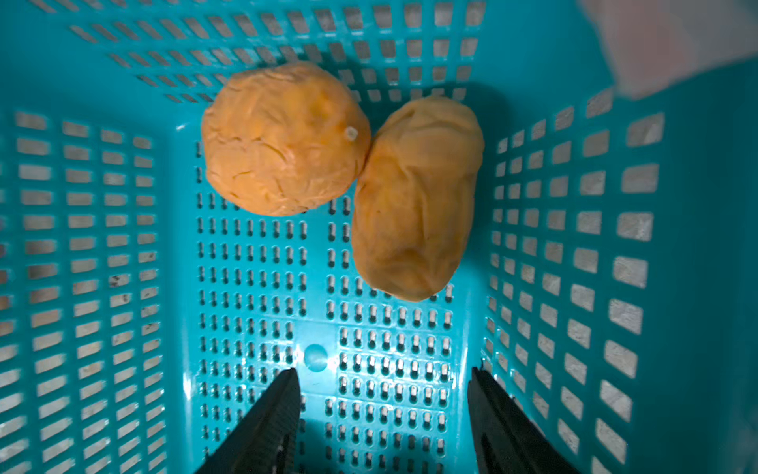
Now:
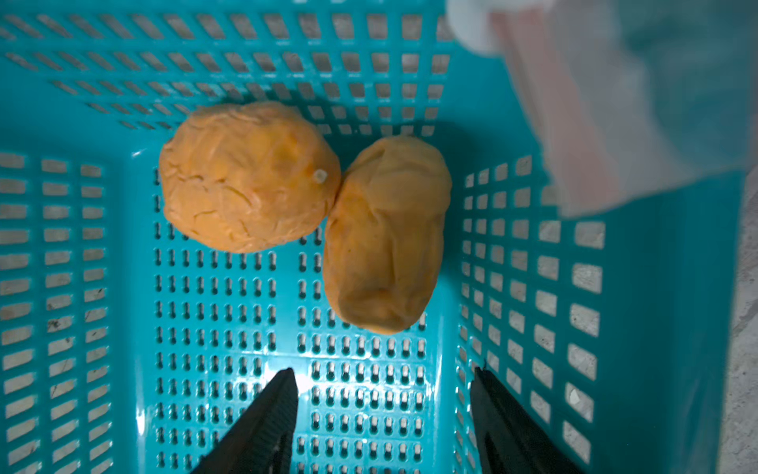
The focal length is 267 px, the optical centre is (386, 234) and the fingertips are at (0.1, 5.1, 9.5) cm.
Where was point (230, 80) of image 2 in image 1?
[265, 44]
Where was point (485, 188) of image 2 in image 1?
[520, 150]
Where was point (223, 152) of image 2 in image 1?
[259, 110]
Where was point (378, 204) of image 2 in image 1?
[409, 161]
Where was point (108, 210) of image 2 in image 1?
[157, 180]
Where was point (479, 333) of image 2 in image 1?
[509, 303]
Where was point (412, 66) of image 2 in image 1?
[445, 18]
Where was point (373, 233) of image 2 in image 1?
[403, 191]
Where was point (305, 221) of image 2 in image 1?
[336, 181]
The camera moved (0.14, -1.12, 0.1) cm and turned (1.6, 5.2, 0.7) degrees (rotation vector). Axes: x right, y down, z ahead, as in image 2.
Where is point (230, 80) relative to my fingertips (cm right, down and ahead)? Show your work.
Same point in image 1: (265, 44)
Lens distortion: small, but non-square pixels can throw off triangulation
Estimated depth ≈ 11.3 cm
Right of the camera ≈ -6.6 cm
Down from the camera ≈ -6.1 cm
Offset = (right, down, depth) - fingertips = (-6.6, -6.1, 11.3) - (0.1, 5.1, 9.5) = (-6.7, -11.2, 1.8) cm
Between the fingers? no
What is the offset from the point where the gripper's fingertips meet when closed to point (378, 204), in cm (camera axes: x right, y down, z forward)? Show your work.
Same point in image 1: (409, 161)
Lens distortion: small, but non-square pixels can throw off triangulation
Estimated depth ≈ 10.4 cm
Right of the camera = (x - centre x) * depth / focal length = (378 - 386) * 10.4 / 267 = -0.3 cm
Down from the camera = (y - centre y) * depth / focal length = (204 - 234) * 10.4 / 267 = -1.2 cm
Offset = (right, down, depth) - fingertips = (-0.3, -1.2, 10.4) - (0.1, 5.1, 9.5) = (-0.4, -6.3, 0.9) cm
Between the fingers? no
